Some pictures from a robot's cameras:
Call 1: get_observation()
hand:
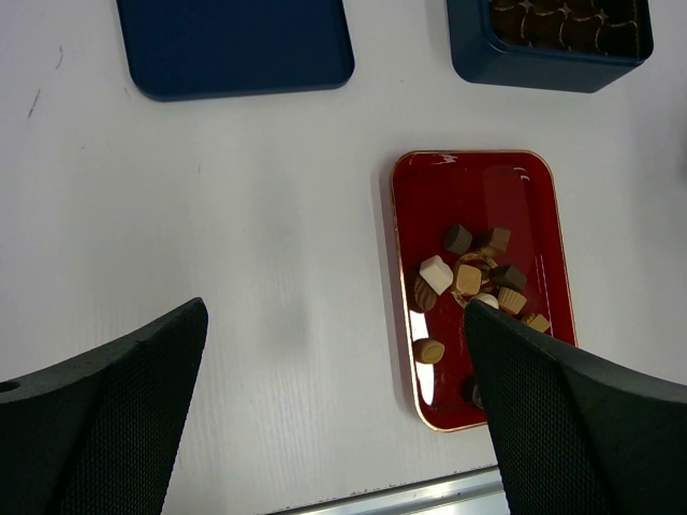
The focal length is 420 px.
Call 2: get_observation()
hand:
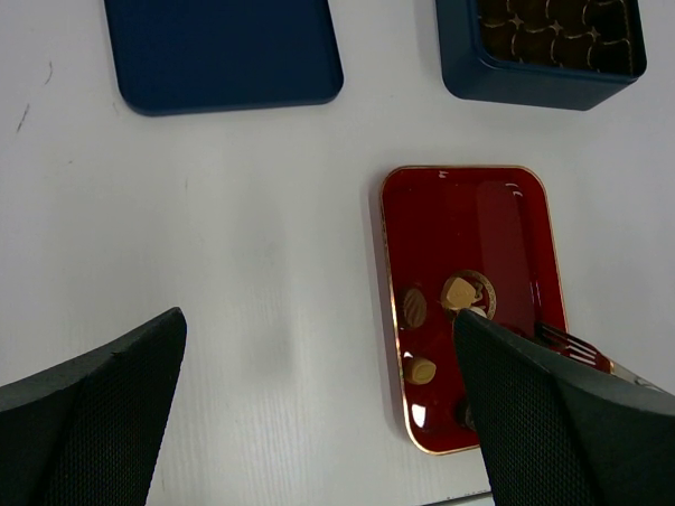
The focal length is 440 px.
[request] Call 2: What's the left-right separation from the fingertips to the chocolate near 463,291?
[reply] 12.1 cm right
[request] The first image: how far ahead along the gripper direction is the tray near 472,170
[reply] roughly 23.7 cm
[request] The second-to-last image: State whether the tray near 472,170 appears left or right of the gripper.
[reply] right
